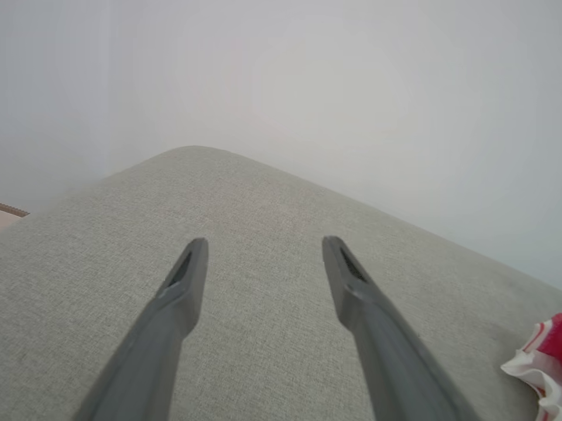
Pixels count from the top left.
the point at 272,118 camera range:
0.633 metres
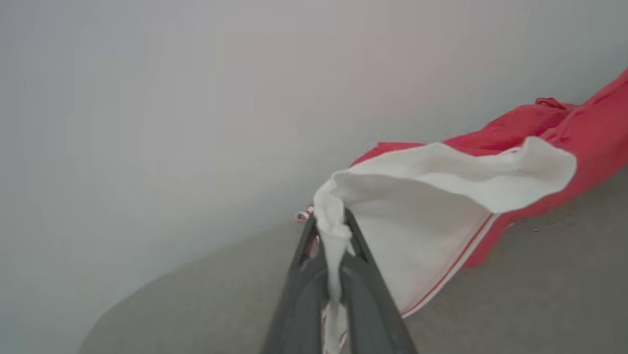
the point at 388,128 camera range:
0.462 metres
